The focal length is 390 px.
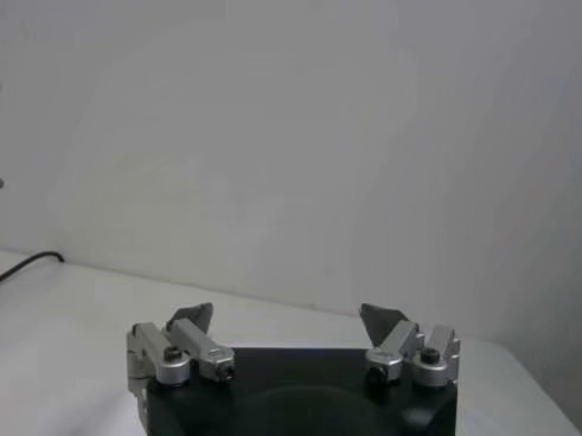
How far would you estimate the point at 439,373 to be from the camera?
147 millimetres

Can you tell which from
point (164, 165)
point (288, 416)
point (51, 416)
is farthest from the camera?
point (164, 165)

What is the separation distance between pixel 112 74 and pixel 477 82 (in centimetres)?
46.4

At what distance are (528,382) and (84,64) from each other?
67.2 centimetres

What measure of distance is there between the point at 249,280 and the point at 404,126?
285mm

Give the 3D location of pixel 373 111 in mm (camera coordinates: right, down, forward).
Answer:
(100, -128, 477)

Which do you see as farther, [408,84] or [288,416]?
[408,84]

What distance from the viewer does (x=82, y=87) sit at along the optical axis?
20.70 inches

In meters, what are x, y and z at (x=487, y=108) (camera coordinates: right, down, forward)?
(0.227, -0.127, 0.460)

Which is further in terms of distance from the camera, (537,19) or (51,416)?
(537,19)

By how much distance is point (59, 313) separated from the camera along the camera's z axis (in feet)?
1.39

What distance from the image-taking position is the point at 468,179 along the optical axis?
47.8 cm

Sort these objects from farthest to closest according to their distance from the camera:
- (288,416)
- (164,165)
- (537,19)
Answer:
(164,165), (537,19), (288,416)

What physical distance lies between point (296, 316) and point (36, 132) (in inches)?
18.14

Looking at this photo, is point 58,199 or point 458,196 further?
point 58,199

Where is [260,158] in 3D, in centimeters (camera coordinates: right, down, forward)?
(-4.1, -7.8, 50.6)

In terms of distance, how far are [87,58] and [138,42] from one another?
8.0cm

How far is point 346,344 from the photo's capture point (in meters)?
0.46

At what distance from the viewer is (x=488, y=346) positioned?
504mm

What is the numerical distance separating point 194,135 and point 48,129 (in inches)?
8.98

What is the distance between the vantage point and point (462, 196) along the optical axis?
1.585 feet

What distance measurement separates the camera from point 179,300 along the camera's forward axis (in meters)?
0.50

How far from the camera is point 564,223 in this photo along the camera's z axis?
47.6 centimetres
